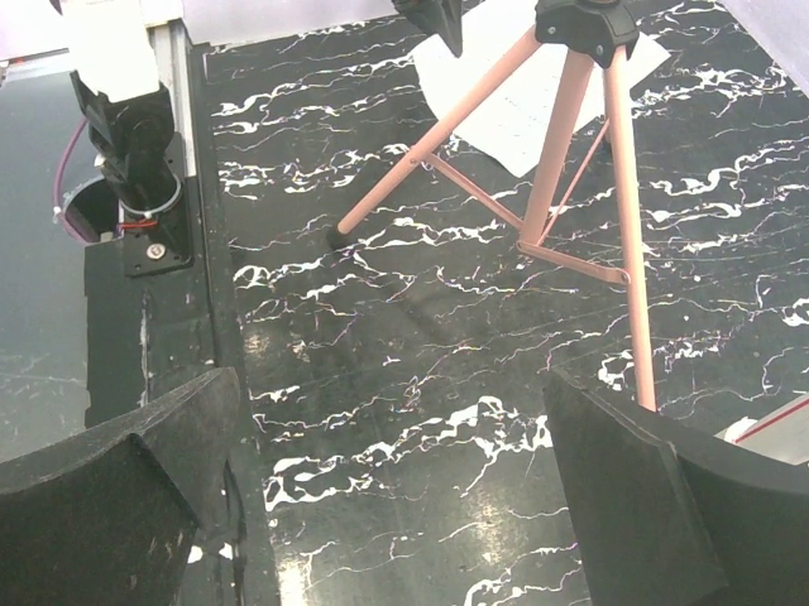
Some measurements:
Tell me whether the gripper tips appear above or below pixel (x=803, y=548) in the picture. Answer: Above.
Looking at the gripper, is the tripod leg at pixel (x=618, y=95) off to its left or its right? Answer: Right.
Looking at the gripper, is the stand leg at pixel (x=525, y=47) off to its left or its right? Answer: Right.
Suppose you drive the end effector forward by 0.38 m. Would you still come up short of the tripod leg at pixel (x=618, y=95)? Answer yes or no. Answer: No.
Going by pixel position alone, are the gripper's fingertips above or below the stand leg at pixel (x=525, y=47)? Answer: Below.
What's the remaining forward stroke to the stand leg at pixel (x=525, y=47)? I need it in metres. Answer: 0.26 m.
